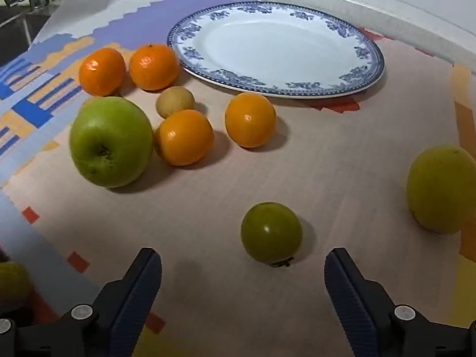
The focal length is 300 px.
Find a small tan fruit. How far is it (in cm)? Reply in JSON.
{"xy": [175, 101], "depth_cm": 19.0}
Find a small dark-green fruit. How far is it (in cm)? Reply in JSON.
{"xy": [271, 233], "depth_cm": 12.7}
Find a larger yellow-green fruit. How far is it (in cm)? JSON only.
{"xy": [444, 189], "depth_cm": 13.1}
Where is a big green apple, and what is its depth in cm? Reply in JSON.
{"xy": [110, 141], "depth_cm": 13.8}
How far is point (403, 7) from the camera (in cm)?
29.2
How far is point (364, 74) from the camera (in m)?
0.244
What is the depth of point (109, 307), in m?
0.075
